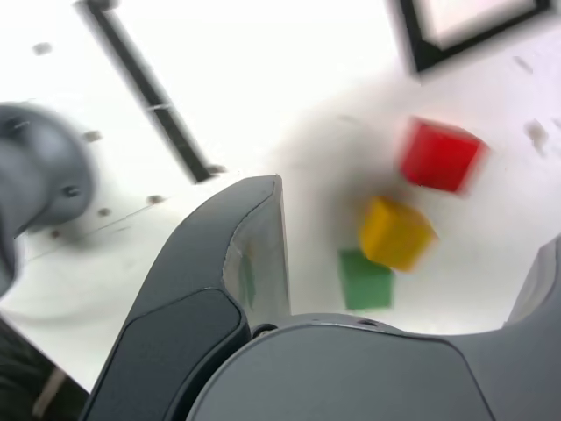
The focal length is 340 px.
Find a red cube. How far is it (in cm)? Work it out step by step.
Position in the image: (439, 154)
Edge pixels: (405, 148), (476, 166)
Apparent size = sqrt((476 - 405)^2 + (166 - 148)^2) = 73 px
Actual size ≈ 5.1 cm
Depth = focal length * actual size / apparent size = 340 * 5.1 / 73 = 23.8 cm
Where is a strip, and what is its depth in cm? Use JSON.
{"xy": [149, 92], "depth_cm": 25.6}
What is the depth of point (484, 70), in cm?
24.2
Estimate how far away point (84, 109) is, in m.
0.263
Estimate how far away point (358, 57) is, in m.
0.240
